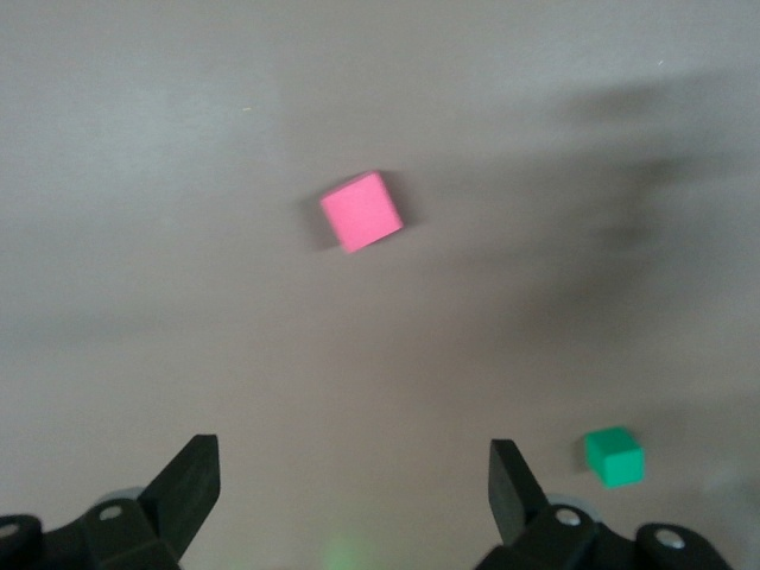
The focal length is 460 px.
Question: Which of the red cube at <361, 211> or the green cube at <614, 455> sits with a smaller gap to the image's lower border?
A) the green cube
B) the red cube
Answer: A

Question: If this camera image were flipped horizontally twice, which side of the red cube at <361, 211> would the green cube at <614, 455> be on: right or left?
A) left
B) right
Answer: B

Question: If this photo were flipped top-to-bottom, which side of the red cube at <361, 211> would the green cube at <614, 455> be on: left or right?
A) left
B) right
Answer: B

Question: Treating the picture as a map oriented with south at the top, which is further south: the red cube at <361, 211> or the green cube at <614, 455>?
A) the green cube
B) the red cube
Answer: B

